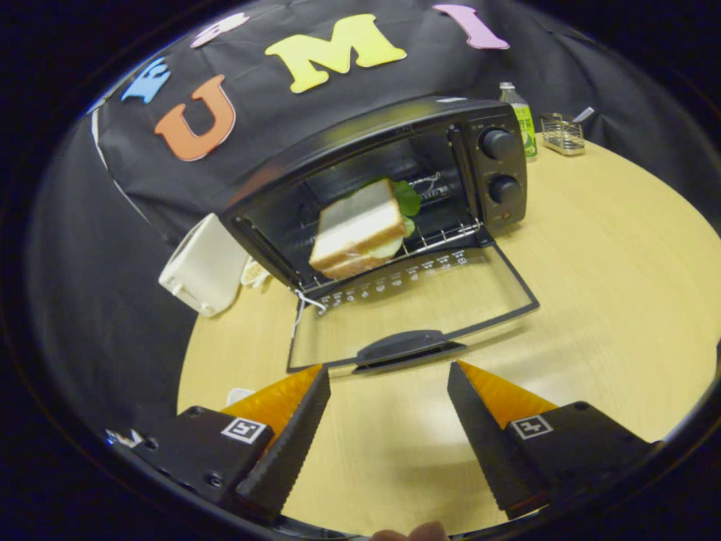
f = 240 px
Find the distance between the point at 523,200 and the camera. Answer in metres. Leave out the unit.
0.227
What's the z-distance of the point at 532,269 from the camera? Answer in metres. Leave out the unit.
0.221
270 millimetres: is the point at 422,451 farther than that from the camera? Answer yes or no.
No
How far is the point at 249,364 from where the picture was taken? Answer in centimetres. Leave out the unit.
32.0
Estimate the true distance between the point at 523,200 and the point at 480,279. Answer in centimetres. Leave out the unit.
12.4
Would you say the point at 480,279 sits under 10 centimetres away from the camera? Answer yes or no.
No
